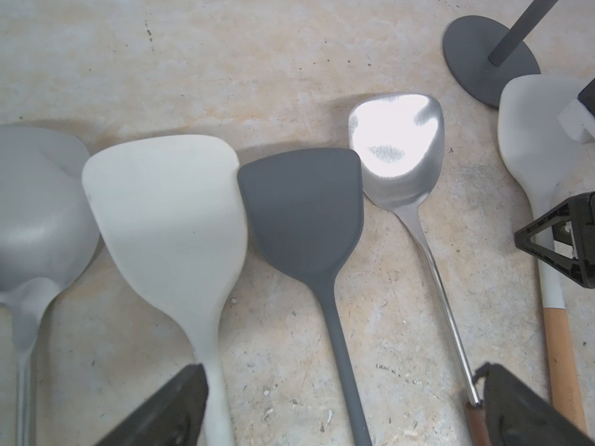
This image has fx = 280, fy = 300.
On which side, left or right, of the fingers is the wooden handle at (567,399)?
Right.

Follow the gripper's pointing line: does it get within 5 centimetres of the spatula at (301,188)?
yes

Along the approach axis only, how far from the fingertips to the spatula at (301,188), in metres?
Something like 0.13 metres.

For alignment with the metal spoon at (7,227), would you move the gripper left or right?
Hmm, left.

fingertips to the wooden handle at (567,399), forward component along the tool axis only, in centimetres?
8 centimetres or so.

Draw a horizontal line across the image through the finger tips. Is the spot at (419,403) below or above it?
In the image, the spot at (419,403) is below the finger tips.

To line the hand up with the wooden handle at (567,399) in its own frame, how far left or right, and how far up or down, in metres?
The gripper should go 0.19 metres right and 0.15 metres down.

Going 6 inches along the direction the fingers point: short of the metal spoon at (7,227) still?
no

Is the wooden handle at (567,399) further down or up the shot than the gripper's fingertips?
In the shot, the wooden handle at (567,399) appears further down.

